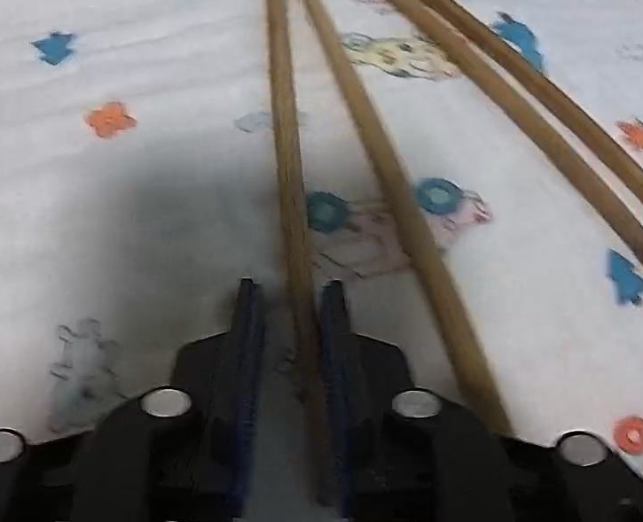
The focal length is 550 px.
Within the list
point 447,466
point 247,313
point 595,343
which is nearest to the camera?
point 447,466

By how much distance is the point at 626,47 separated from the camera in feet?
0.66

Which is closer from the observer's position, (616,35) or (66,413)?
(66,413)

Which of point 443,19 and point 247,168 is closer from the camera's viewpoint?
point 247,168

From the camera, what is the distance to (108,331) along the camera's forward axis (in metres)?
0.12

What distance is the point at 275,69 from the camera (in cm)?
16.5

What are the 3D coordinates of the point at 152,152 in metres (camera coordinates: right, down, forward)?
(-0.048, -0.030, 0.147)

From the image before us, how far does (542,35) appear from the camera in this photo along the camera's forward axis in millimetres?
194

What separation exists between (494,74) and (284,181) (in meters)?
0.09

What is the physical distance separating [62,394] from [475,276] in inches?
4.22

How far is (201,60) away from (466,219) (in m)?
0.10

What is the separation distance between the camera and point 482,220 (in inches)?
5.91

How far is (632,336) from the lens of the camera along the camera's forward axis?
138 mm

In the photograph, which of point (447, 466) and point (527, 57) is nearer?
point (447, 466)

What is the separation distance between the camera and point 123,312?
4.97 inches

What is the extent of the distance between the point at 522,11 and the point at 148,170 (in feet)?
0.54

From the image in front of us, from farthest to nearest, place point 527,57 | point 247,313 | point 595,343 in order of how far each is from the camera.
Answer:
point 527,57
point 595,343
point 247,313

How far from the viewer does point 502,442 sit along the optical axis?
3.21 inches

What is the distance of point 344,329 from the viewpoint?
0.10 m

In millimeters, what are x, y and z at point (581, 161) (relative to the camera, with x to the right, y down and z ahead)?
(85, -29, 162)

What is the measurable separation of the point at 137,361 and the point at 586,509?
98 mm

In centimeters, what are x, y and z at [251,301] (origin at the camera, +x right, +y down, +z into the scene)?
(-1.5, 0.9, 11.4)

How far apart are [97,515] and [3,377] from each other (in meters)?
0.07
